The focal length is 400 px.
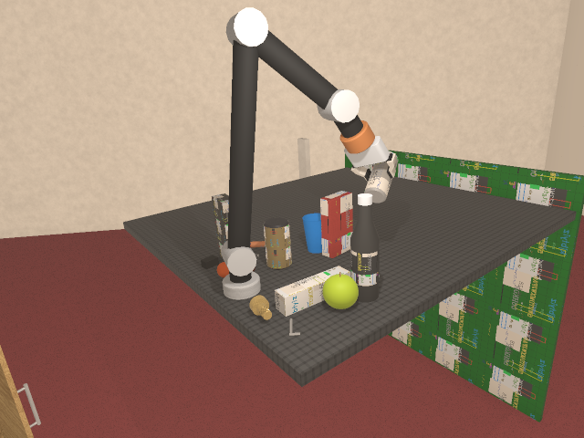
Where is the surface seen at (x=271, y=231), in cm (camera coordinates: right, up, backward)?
(-5.1, -3.1, -99.3)

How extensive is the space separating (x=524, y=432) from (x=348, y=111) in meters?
1.491

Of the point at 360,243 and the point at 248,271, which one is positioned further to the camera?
the point at 248,271

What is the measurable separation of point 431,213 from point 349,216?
0.412 meters

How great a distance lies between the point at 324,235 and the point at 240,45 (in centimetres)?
52.3

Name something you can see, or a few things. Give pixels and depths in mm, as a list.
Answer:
- can (277, 244): 1003 mm
- box (336, 223): 1055 mm
- bolt (260, 307): 818 mm

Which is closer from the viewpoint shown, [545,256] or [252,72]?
[252,72]

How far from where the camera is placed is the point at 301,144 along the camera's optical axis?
2.543 m

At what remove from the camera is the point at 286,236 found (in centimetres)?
100.9

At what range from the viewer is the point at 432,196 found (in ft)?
5.049

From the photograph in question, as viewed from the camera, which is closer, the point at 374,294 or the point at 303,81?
the point at 303,81

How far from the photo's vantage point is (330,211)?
1031 millimetres

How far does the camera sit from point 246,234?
0.875 m

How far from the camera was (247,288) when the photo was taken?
0.892 m

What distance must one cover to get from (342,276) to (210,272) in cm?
38.0

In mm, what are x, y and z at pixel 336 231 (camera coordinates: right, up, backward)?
(117, -33, -1062)

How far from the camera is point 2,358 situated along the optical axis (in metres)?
1.139

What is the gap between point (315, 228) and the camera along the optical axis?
3.542ft
